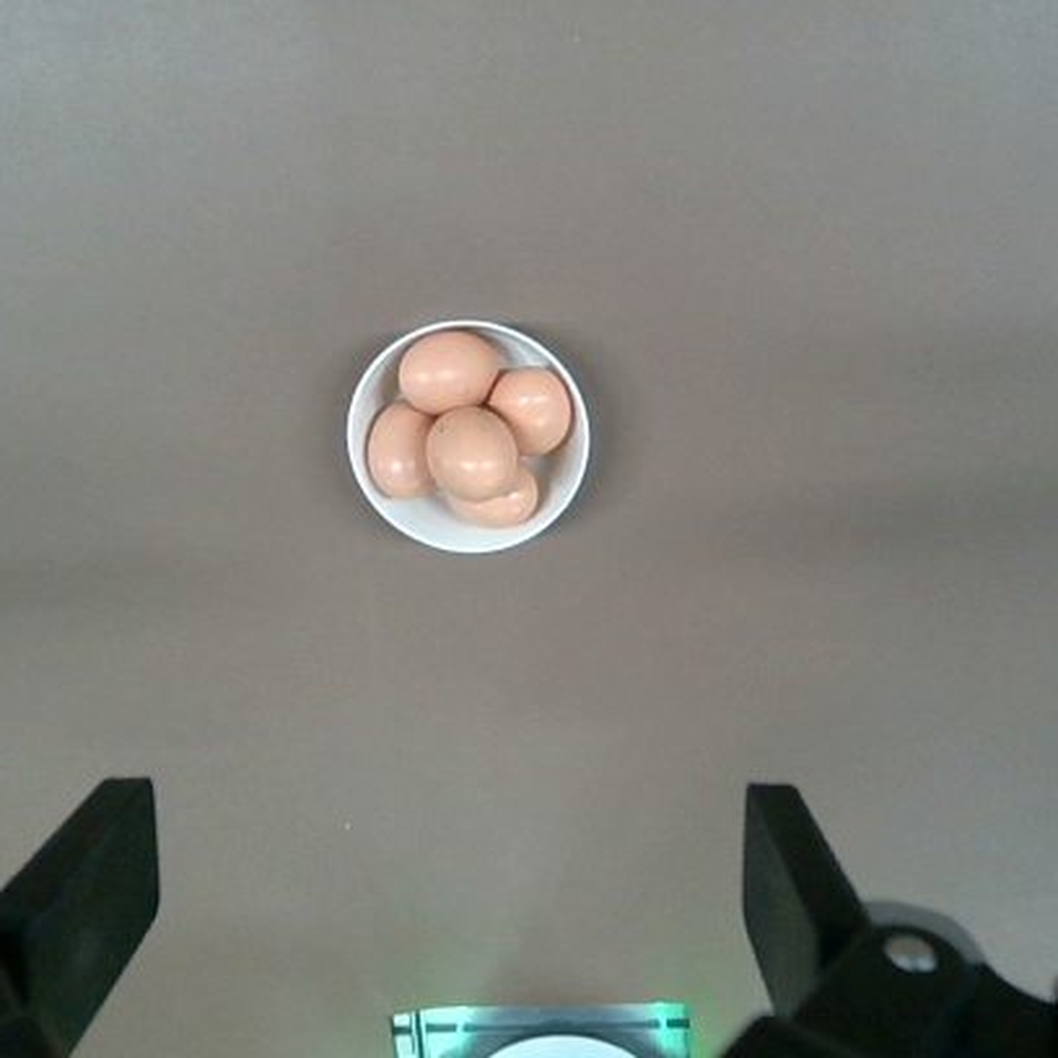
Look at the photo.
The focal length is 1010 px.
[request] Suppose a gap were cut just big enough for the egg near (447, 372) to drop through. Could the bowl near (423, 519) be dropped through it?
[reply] no
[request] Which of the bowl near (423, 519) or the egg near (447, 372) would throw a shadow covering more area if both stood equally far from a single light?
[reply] the bowl
